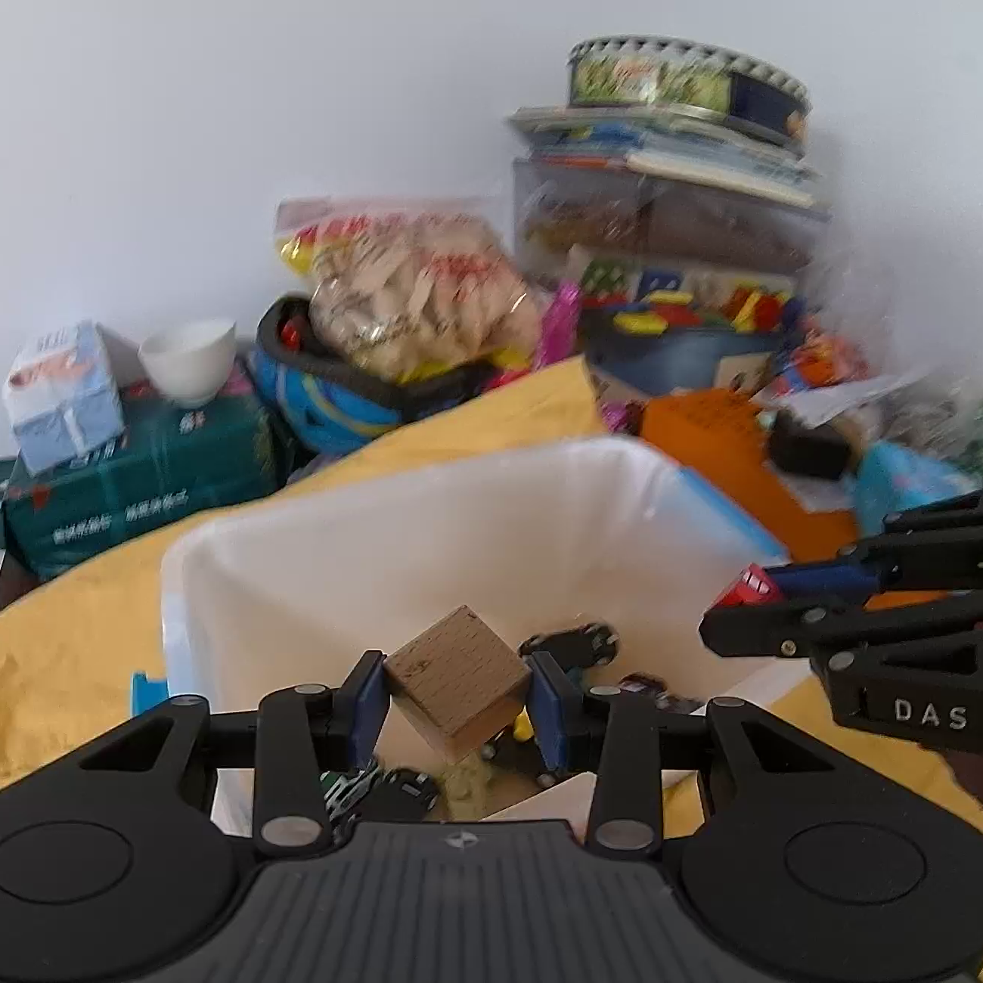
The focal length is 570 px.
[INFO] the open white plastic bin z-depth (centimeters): 27.5
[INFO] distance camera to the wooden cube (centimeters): 13.6
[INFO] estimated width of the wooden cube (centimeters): 3.4
